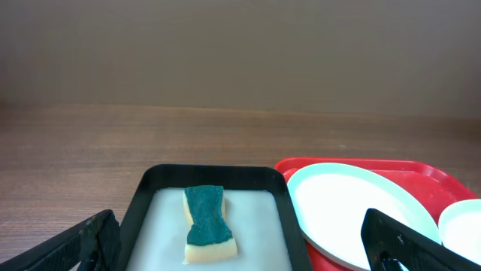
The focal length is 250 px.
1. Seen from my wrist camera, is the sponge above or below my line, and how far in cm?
Down 13.8 centimetres.
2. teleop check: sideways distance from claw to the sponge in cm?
Left 2.9 centimetres.
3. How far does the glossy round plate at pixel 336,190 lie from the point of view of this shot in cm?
37.1 centimetres.
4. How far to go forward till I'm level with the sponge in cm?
10.3 centimetres.
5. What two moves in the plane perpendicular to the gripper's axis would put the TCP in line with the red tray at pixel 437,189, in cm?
Right 31.9 centimetres, down 17.9 centimetres.
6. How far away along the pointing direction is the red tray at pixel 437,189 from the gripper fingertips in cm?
24.5 centimetres.
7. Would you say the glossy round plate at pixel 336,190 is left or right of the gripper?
Right.
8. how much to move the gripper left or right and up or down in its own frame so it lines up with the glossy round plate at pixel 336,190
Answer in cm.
Right 14.6 centimetres, down 16.6 centimetres.
